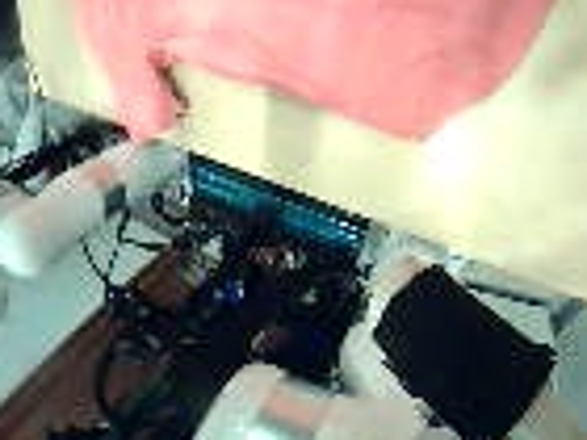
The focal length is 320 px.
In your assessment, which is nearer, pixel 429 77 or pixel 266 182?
pixel 429 77

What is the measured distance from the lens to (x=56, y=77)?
0.508 m

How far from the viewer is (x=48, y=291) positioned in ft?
4.745

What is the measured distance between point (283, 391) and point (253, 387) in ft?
0.078

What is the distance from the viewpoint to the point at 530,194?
10.28 inches

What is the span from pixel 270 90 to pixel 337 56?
0.290 feet

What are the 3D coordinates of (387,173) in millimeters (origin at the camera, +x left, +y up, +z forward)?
(-100, 48, 324)

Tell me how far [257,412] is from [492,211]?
286 millimetres

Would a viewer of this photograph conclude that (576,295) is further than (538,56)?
Yes

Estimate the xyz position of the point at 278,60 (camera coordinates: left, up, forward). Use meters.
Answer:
(0.016, 0.161, 0.296)

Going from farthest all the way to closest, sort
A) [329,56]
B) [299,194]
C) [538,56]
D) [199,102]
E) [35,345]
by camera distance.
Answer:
[35,345]
[299,194]
[199,102]
[329,56]
[538,56]

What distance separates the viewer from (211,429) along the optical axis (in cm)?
22.7

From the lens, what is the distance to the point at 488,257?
1.060 ft

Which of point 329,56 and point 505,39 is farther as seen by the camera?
point 329,56

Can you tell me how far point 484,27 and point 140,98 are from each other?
0.449m

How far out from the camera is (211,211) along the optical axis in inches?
22.81

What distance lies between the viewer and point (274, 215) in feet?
1.665

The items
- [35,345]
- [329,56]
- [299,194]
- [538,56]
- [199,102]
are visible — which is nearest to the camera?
[538,56]

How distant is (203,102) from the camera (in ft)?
1.250

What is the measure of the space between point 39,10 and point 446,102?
0.723 metres

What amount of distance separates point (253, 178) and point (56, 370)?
59.76 inches

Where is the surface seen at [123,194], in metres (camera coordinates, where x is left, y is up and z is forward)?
(0.259, 0.034, 0.446)

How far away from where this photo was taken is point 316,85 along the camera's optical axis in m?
0.299
